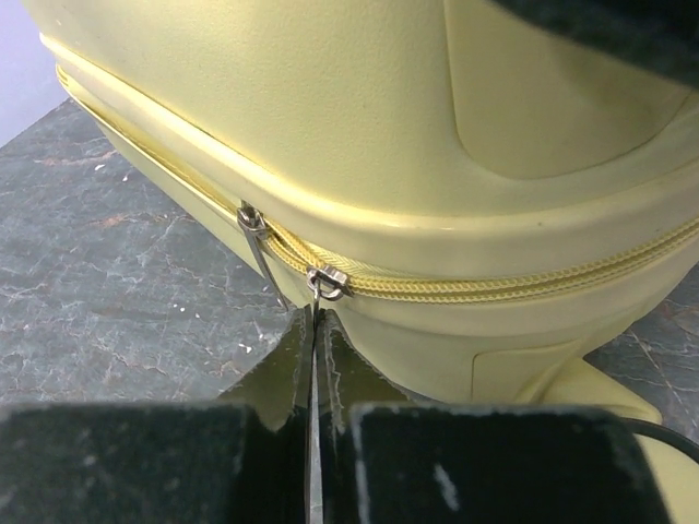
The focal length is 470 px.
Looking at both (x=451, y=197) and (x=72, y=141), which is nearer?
(x=451, y=197)

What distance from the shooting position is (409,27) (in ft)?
0.237

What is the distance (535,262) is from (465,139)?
0.034 metres

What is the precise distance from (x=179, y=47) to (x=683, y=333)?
0.778 feet

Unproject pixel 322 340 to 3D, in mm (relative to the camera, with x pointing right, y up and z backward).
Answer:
(-6, -18, -112)

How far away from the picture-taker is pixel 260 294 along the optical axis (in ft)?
0.952

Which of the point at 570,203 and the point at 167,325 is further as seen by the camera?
the point at 167,325

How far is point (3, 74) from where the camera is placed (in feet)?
1.825

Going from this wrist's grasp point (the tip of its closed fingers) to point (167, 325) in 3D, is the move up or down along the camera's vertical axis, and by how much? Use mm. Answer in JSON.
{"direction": "down", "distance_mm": 23}

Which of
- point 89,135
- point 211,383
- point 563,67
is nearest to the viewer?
point 563,67

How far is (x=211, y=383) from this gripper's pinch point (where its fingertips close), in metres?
0.134

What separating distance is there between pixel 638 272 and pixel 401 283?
0.055 meters

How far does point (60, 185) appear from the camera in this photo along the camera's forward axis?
1.413 ft

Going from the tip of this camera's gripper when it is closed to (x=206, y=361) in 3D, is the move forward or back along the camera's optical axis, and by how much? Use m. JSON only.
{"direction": "forward", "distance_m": 0.116}

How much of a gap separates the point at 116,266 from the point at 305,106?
0.292 m

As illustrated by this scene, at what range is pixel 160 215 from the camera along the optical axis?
0.364 meters

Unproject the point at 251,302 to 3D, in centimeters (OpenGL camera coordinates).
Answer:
(-6.0, -2.5, -28.7)

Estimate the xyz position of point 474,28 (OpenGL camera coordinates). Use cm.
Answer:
(1.8, 3.4, -7.0)

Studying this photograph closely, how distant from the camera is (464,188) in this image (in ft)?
0.297

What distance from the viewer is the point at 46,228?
0.389m

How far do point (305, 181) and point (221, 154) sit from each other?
0.034 meters

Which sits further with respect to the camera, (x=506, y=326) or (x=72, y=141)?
(x=72, y=141)

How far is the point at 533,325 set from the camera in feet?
0.384

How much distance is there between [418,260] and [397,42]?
0.153 feet

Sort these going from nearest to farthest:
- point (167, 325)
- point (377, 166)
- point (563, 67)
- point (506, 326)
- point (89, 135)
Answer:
1. point (563, 67)
2. point (377, 166)
3. point (506, 326)
4. point (167, 325)
5. point (89, 135)

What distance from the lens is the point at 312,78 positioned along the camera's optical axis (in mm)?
90

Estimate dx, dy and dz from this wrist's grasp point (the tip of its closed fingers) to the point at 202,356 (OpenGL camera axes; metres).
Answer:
(-0.074, -0.037, -0.118)
